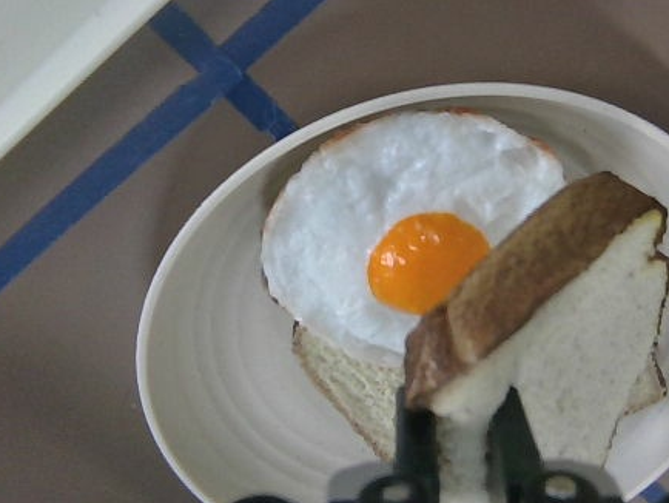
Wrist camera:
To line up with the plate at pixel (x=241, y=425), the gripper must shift left.
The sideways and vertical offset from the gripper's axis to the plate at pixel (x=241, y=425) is 7 cm to the left and 4 cm down.
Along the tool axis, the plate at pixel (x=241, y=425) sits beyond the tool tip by 9 cm.
